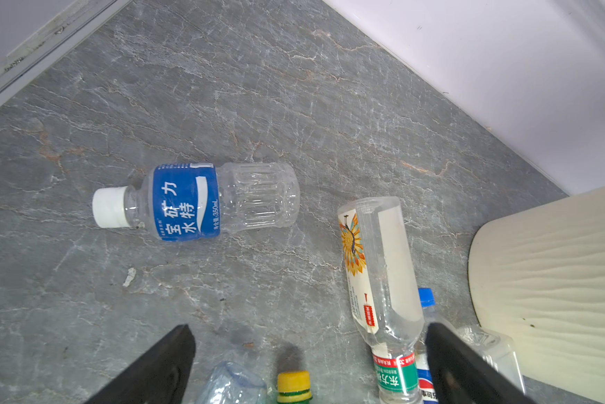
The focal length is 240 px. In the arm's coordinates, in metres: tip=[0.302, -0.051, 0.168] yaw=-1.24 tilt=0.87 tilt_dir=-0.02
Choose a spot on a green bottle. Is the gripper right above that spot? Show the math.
Green bottle: pixel (294, 386)
Where the gripper would land: (242, 314)
Gap right in the picture ≈ 0.045 m
Gap up in the picture ≈ -0.054 m
Picture right, in the arm's axes = (cos(yaw), sin(yaw)) = (cos(-1.24), sin(-1.24)) = (0.325, -0.946)
Picture up, in the arm's axes = (-sin(yaw), cos(yaw)) = (0.946, 0.325)
Move = gap right × picture right + gap up × picture up = 0.045 × (0.325, -0.946) + (-0.054) × (0.946, 0.325) = (-0.036, -0.060) m
New position = tip + move = (0.302, -0.051) + (-0.036, -0.060) = (0.266, -0.111) m
Distance to move = √((-0.036)² + (-0.060)²) = 0.070 m
Lined up (within 0.02 m)? 0.070 ≥ 0.02, so no
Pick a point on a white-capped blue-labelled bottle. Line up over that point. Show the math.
White-capped blue-labelled bottle: pixel (192, 201)
Where the gripper would land: (242, 314)
Gap right in the picture ≈ -0.054 m
Gap up in the picture ≈ 0.083 m
Picture right, in the arm's axes = (cos(yaw), sin(yaw)) = (cos(-1.24), sin(-1.24)) = (0.325, -0.946)
Picture up, in the arm's axes = (-sin(yaw), cos(yaw)) = (0.946, 0.325)
Move = gap right × picture right + gap up × picture up = -0.054 × (0.325, -0.946) + 0.083 × (0.946, 0.325) = (0.061, 0.078) m
New position = tip + move = (0.302, -0.051) + (0.061, 0.078) = (0.363, 0.027) m
Distance to move = √(0.061² + 0.078²) = 0.099 m
Lined up to begin with (within 0.02 m)? 0.099 ≥ 0.02, so no
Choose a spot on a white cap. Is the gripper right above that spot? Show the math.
White cap: pixel (109, 197)
Where the gripper would land: (242, 314)
Gap right in the picture ≈ -0.114 m
Gap up in the picture ≈ 0.084 m
Picture right, in the arm's axes = (cos(yaw), sin(yaw)) = (cos(-1.24), sin(-1.24)) = (0.325, -0.946)
Picture up, in the arm's axes = (-sin(yaw), cos(yaw)) = (0.946, 0.325)
Move = gap right × picture right + gap up × picture up = -0.114 × (0.325, -0.946) + 0.084 × (0.946, 0.325) = (0.042, 0.135) m
New position = tip + move = (0.302, -0.051) + (0.042, 0.135) = (0.344, 0.084) m
Distance to move = √(0.042² + 0.135²) = 0.141 m
Lined up (within 0.02 m)? 0.141 ≥ 0.02, so no
